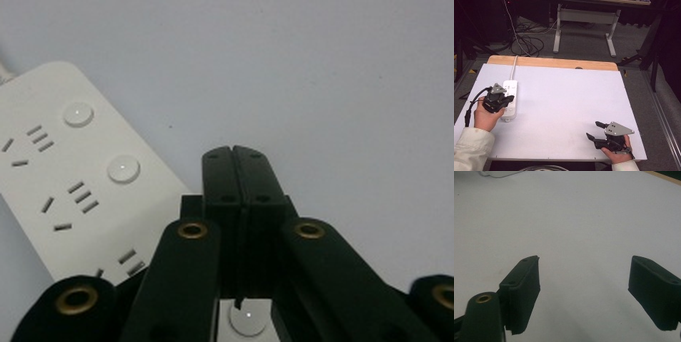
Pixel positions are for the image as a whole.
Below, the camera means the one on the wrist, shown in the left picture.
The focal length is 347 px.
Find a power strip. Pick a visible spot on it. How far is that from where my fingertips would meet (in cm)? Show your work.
Where the fingertips would meet: at (222, 177), depth ≈ 10.8 cm
Power strip: at (56, 163), depth ≈ 16.3 cm
Ahead = object depth - fingertip depth = 16.3 - 10.8 = 5.5 cm
Right of the fingertips ≈ -7.6 cm
Down from the fingertips ≈ -0.9 cm
Total distance = √(ahead² + right² + down²) = √(5.5² + (-7.6)² + (-0.9)²) = 9.4 cm
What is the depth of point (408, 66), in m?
0.233
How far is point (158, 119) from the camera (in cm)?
21.5
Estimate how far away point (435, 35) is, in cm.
24.6
